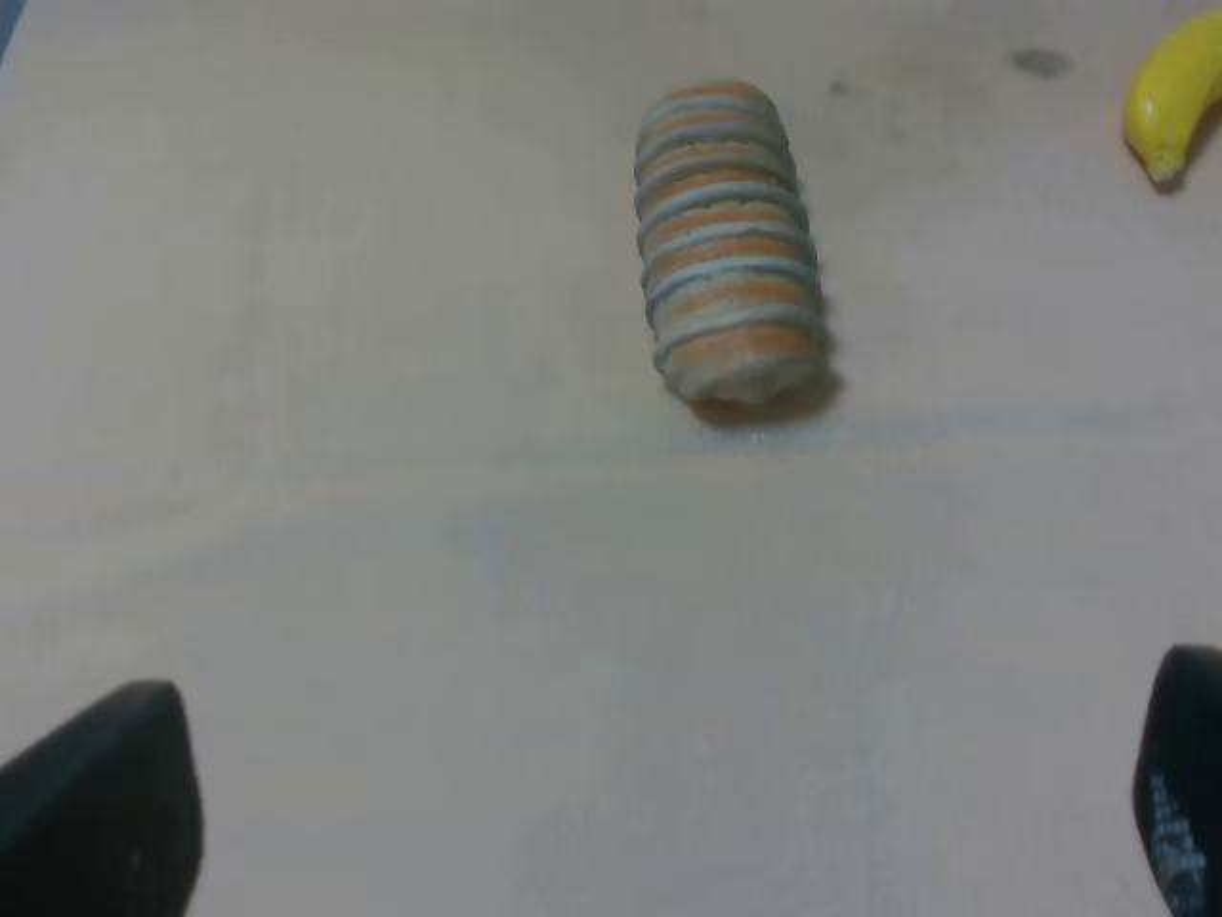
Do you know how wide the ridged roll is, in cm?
The ridged roll: about 5.8 centimeters.
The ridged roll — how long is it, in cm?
around 11.6 centimeters
